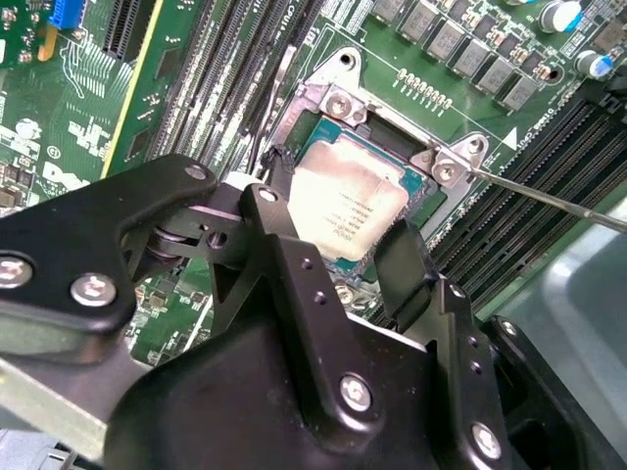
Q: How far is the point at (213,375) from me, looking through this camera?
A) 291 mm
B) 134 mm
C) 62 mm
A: C
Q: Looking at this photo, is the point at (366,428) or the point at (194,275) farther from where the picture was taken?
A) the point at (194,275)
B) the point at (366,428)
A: A
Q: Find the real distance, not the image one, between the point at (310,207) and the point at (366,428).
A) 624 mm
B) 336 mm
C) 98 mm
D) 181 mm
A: C
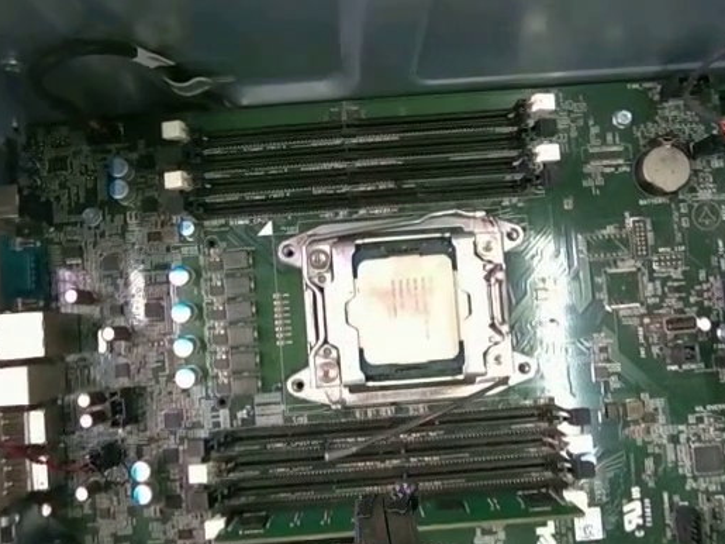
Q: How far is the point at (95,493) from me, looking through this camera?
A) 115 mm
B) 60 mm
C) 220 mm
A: C
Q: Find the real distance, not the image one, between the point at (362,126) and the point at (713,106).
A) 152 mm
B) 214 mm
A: A
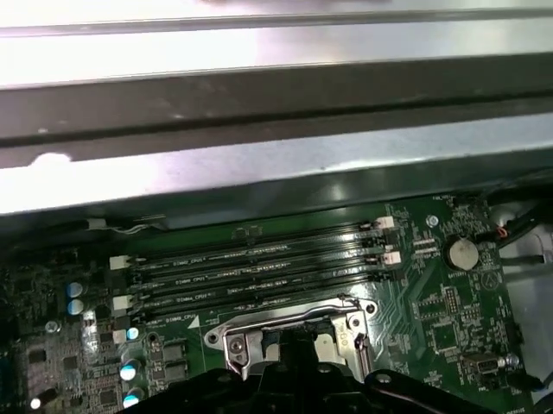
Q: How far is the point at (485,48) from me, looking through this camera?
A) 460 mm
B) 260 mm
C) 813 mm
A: B
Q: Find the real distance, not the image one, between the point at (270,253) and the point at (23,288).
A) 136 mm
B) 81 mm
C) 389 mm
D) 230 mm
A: A
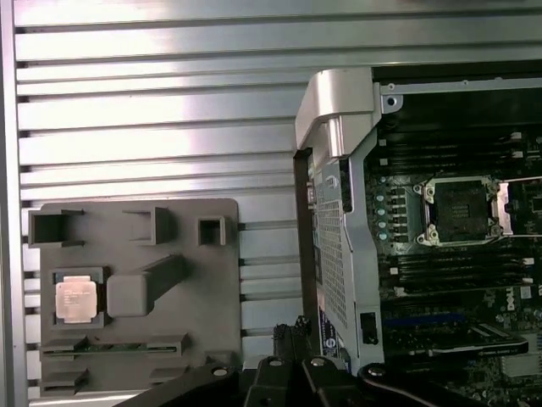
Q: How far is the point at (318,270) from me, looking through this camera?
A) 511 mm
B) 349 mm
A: B
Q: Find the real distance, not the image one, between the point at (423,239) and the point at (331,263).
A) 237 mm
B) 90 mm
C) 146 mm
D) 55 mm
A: C
